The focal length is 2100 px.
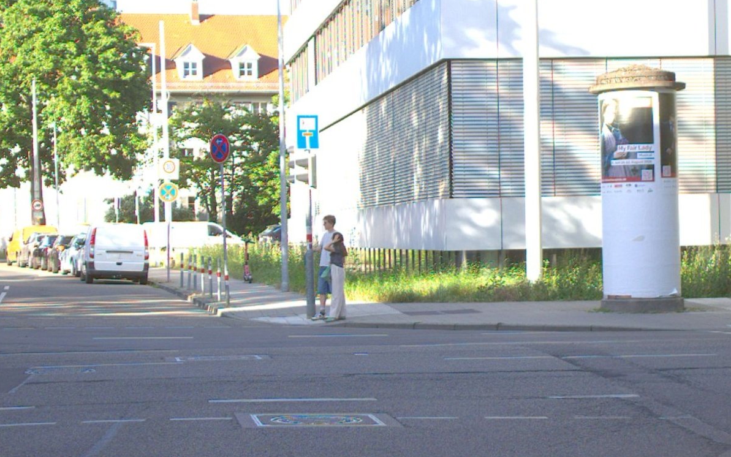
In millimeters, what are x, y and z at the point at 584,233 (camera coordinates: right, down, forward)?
(4916, 105, 47179)

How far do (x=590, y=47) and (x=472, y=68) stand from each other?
2.71 meters

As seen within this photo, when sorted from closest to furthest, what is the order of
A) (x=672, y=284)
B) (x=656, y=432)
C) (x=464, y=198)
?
(x=656, y=432), (x=672, y=284), (x=464, y=198)

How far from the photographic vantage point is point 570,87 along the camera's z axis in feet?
155

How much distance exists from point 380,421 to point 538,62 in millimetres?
31203

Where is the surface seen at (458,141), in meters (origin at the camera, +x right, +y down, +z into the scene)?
(2.15, -1.99, 48.50)

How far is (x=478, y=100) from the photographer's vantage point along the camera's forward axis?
47.1 m

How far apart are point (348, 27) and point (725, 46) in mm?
30761

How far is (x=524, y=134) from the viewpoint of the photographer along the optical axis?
47179mm

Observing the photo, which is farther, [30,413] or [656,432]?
[30,413]

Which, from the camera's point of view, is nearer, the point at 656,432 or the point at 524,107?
the point at 656,432

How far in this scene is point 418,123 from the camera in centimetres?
5587

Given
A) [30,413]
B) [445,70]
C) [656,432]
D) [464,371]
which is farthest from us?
[445,70]

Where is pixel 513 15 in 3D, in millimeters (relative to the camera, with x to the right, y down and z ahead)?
(3300, -4727, 47005)

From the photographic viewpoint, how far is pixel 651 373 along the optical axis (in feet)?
70.5

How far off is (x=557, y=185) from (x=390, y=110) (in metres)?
19.5

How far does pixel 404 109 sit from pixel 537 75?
477 inches

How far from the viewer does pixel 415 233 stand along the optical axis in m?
55.2

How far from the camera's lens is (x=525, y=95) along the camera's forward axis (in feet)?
155

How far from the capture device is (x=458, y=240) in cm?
4777

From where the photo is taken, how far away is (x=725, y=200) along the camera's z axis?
47506 millimetres

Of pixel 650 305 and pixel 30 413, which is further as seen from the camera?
pixel 650 305

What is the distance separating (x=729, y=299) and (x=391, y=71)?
2339 centimetres
